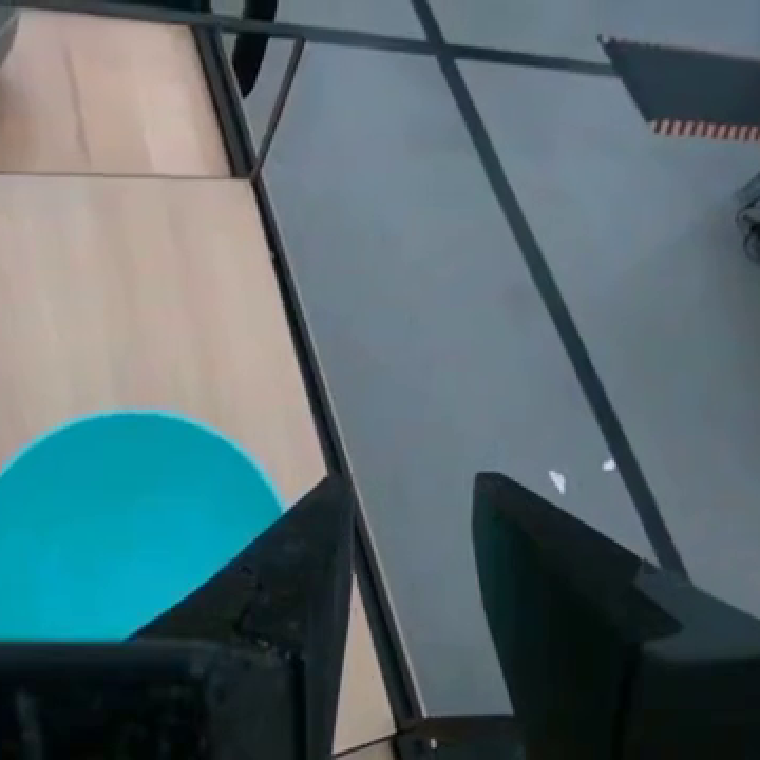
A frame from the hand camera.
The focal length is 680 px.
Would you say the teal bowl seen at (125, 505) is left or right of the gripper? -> Left.
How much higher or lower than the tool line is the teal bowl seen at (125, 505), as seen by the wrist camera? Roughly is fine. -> Down 134 mm.
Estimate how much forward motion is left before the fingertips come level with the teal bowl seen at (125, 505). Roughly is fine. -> ~224 mm.
